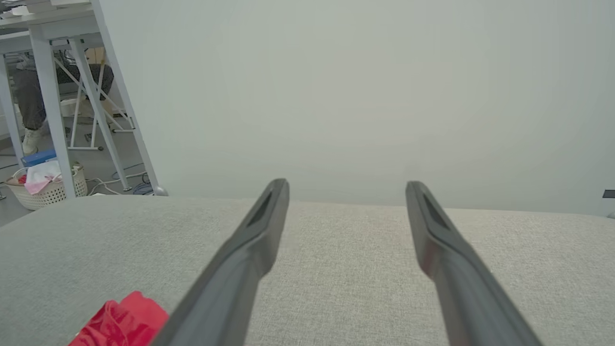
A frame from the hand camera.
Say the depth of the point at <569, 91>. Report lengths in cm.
Approximately 50 cm.
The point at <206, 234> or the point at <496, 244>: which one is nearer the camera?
The point at <496, 244>.
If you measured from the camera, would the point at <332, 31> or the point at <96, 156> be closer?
The point at <332, 31>.
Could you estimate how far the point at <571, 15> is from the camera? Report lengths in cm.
Approximately 45 cm.
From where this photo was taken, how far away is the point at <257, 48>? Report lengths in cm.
Approximately 65 cm.
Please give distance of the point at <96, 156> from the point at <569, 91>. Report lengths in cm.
Approximately 264 cm.
